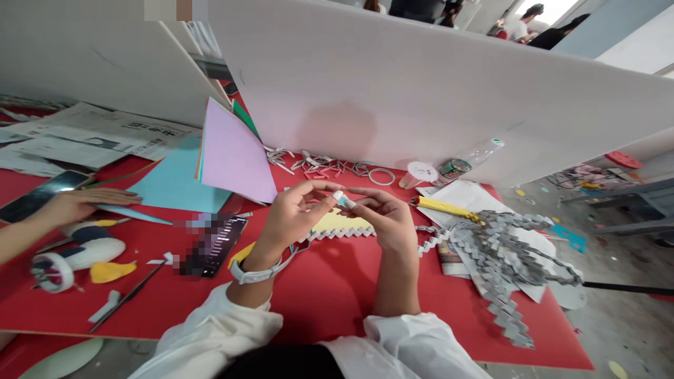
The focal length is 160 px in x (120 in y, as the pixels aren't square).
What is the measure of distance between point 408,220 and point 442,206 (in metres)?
0.342

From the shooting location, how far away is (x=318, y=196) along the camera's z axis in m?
0.238

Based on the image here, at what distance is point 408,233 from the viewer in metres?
0.204

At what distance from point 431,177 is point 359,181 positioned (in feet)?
0.680

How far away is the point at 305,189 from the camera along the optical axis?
0.647 ft

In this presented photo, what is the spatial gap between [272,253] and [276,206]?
72 millimetres

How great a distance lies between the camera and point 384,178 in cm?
55.6

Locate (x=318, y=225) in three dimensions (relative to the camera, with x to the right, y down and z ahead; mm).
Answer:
(-57, 124, 442)

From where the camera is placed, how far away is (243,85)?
355mm

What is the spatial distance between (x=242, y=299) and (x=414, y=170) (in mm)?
494

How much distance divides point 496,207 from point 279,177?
72.3 cm

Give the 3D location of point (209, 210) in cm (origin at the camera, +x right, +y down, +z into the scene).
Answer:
(-32.2, 6.3, 40.6)

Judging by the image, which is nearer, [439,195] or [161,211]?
[161,211]

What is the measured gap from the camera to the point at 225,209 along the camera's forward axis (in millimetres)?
415

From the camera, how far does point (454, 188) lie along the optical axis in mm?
555

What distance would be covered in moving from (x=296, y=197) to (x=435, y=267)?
0.438 meters

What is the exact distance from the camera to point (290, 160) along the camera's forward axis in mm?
543

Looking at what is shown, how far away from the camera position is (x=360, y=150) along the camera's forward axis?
0.516 m

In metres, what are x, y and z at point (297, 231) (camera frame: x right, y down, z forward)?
(-0.049, 0.061, 0.188)
